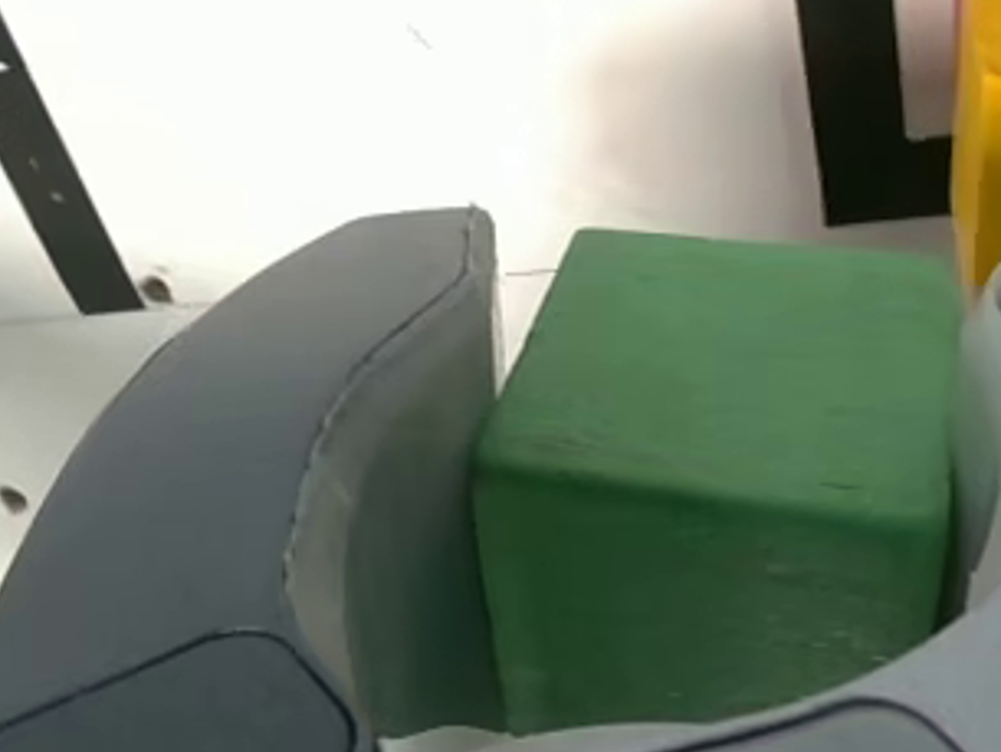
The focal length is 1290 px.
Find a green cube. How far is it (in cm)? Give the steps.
Location: (713, 454)
Edge pixels: (477, 477), (950, 498)
Apparent size = √((950 - 477)² + (498 - 477)²) = 473 px
True size ≈ 3.8 cm
Distance = focal length × true size / apparent size = 1290 × 3.8 / 473 = 10.4 cm
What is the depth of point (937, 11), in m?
0.241
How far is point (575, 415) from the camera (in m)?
0.112
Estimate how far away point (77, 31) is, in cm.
28.3
